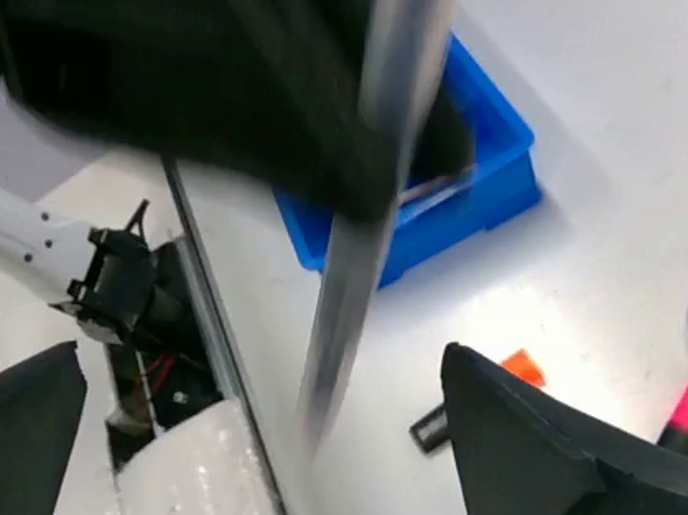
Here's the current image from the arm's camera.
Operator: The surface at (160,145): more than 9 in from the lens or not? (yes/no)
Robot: No
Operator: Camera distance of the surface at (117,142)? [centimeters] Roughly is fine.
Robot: Maybe 12 cm.
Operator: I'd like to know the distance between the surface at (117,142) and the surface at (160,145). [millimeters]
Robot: Estimated: 10 mm.
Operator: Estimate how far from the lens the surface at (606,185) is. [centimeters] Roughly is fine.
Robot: Somewhere near 54 cm.
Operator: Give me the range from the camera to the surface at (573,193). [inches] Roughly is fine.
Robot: Estimated at 21 in.
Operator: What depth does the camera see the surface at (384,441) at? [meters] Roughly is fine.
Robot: It's 0.51 m away.
